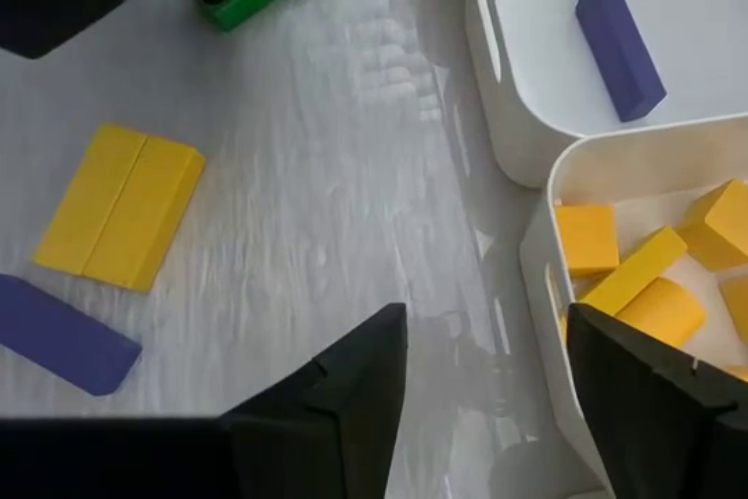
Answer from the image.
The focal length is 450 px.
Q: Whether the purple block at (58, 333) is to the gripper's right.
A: No.
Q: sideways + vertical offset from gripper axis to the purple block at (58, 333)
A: 18.8 centimetres to the left, 5.4 centimetres down.
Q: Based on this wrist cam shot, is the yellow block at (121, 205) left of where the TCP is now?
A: Yes.
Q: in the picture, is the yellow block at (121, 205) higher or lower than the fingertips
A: Higher.
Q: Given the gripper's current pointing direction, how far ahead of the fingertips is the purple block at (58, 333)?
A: Roughly 8.5 centimetres.
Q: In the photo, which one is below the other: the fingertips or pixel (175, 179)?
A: The fingertips.
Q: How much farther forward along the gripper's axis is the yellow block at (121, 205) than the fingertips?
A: Roughly 11.6 centimetres.
